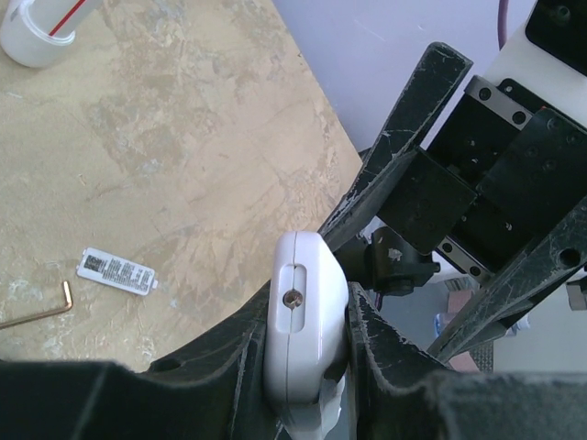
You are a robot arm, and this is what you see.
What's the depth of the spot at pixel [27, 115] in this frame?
31.7 centimeters
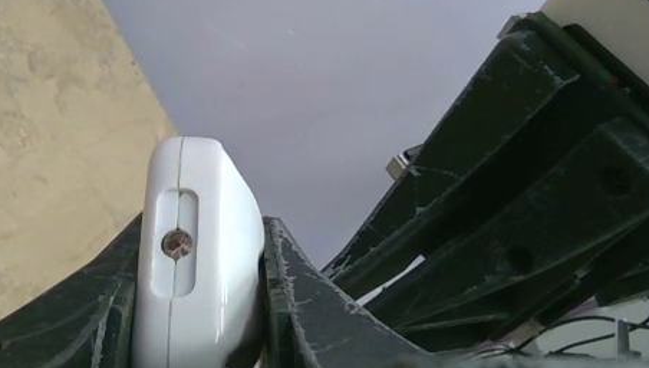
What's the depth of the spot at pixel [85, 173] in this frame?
51.1 centimeters
